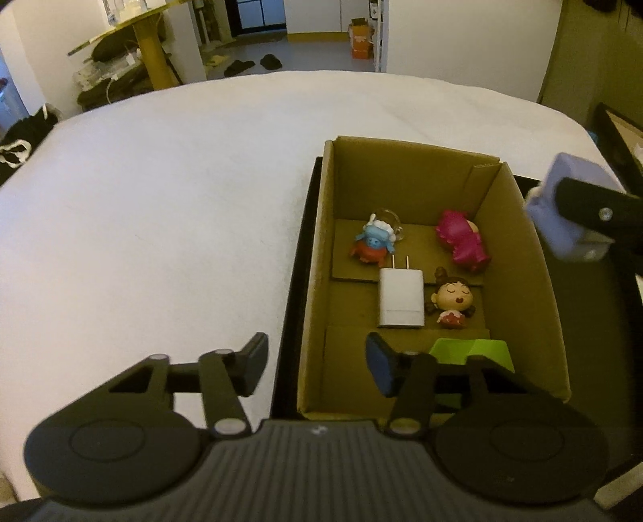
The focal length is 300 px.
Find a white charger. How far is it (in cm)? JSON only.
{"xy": [400, 299], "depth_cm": 20.9}
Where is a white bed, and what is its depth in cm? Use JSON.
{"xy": [160, 209], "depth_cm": 31.9}
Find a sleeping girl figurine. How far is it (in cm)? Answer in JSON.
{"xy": [451, 301], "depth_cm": 20.1}
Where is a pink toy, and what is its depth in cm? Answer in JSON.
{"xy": [463, 240], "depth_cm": 22.2}
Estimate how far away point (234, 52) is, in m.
1.901
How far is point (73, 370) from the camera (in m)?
0.213
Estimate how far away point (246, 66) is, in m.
1.609
